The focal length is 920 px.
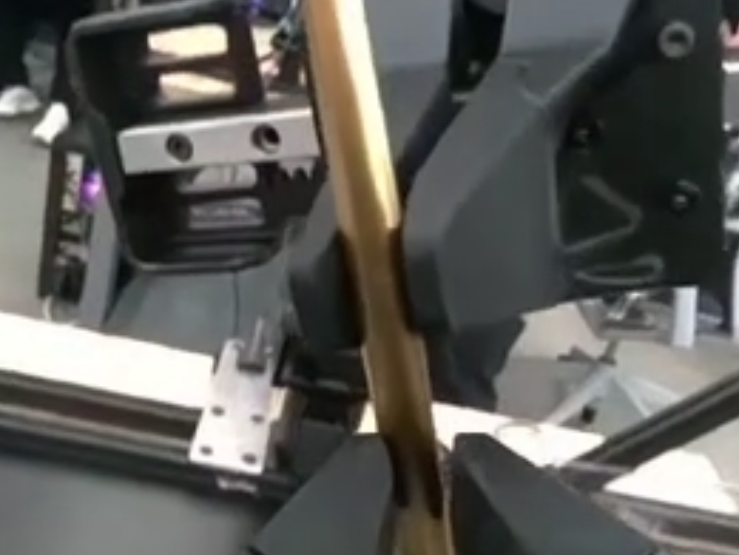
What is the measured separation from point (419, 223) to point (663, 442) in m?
0.558

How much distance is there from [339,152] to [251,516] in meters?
0.527

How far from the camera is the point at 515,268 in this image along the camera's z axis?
0.394 feet

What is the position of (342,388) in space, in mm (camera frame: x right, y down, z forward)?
(-19, 75, 614)

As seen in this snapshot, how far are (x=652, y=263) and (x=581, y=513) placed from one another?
8.2cm

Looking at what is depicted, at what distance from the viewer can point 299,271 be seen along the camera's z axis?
112mm

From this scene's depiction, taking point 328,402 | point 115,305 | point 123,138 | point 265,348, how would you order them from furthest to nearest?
point 115,305 → point 265,348 → point 328,402 → point 123,138

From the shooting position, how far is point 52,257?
105.04 inches

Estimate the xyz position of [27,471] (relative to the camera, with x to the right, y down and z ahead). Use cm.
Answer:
(-22.3, 12.6, 58.5)

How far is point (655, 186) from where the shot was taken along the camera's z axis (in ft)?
0.500

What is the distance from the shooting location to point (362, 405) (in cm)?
62.0

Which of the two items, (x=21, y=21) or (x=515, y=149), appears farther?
(x=21, y=21)

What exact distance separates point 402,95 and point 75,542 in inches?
18.59

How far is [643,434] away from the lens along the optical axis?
619 millimetres

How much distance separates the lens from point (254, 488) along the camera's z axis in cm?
61.5

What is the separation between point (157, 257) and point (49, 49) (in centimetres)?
445.8

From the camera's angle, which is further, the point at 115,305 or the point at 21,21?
the point at 21,21

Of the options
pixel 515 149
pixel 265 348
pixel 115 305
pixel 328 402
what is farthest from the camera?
pixel 115 305

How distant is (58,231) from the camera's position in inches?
104.68

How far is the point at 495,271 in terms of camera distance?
4.52 inches

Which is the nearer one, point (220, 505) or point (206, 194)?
point (206, 194)

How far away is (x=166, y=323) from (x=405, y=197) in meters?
2.399

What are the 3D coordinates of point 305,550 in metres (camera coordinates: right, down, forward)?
(-0.005, 0.022, 0.073)
